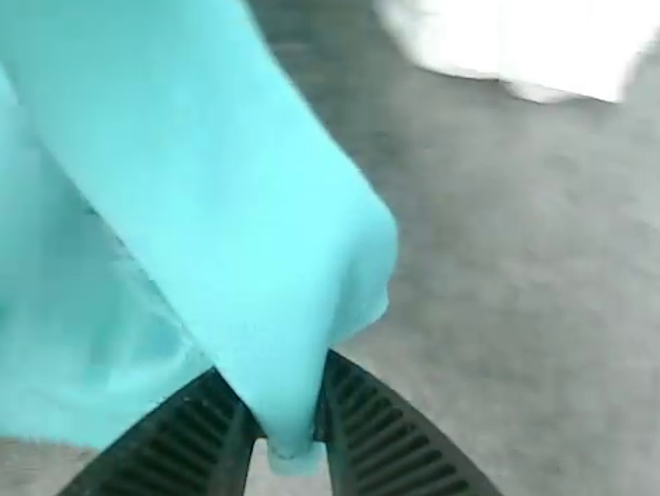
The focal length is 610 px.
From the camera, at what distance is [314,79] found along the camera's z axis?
0.240 meters

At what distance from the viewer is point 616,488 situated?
11.54 inches

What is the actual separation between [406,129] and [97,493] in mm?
194

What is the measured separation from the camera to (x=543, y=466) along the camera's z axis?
0.285 m

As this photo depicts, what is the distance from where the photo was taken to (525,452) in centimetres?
28.2

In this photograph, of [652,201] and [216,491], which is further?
[652,201]

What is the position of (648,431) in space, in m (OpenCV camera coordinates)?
(0.152, 0.087, 0.291)

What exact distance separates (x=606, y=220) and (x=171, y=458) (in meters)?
0.232

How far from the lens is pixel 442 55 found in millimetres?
240

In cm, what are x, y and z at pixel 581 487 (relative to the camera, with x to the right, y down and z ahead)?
(11.9, 11.3, 29.0)

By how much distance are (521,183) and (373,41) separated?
8.6 centimetres

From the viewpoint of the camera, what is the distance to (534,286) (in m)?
0.270

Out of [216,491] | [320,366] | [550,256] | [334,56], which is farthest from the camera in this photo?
[550,256]

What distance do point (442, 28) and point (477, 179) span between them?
6.2 cm

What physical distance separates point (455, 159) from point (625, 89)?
3.14 inches

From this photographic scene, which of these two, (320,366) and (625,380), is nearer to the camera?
(320,366)

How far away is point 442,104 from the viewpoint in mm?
250

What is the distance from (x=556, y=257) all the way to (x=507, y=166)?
1.86 inches

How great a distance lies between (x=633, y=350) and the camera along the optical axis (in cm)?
28.3

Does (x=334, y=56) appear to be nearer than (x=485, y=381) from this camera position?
Yes

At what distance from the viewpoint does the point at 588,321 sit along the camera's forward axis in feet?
0.909

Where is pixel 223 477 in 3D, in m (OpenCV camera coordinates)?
(-0.016, 0.035, 0.094)

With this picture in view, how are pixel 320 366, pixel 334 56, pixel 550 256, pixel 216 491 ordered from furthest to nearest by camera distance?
1. pixel 550 256
2. pixel 334 56
3. pixel 320 366
4. pixel 216 491
